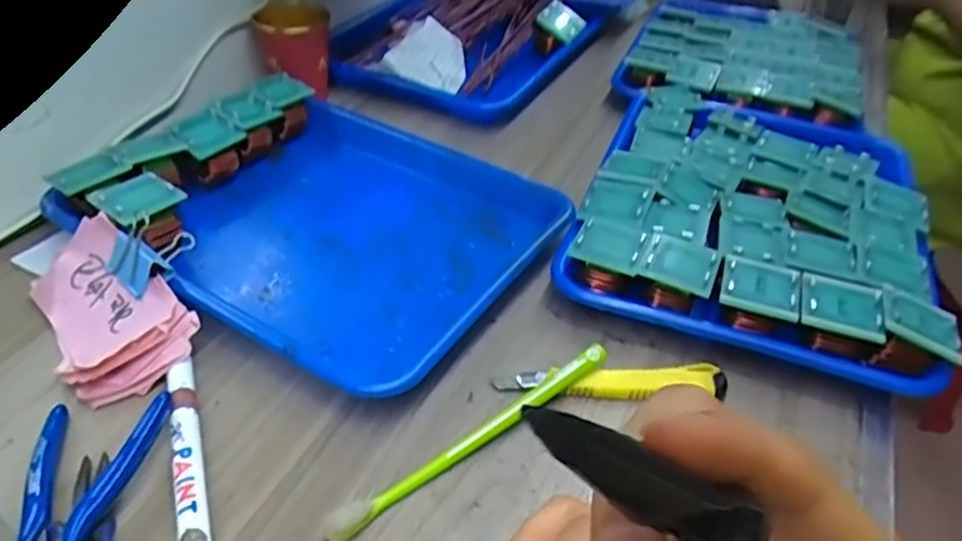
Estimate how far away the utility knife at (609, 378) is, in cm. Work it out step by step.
Edge pixels: (491, 384), (727, 380)
Physical span across the line of sight ≈ 14.4 cm
Span in the image = sqrt((727 - 491)^2 + (384 - 380)^2) = 236 px
Focal length ≈ 680 px
Depth = focal length * physical span / span in the image = 680 * 14.4 / 236 = 41.5 cm
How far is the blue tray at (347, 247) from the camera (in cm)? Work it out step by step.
Edge pixels: (189, 187), (461, 335)
Physical span across the line of sight ≈ 23.3 cm
Span in the image = sqrt((461 - 189)^2 + (335 - 187)^2) = 310 px
Depth = focal length * physical span / span in the image = 680 * 23.3 / 310 = 51.1 cm
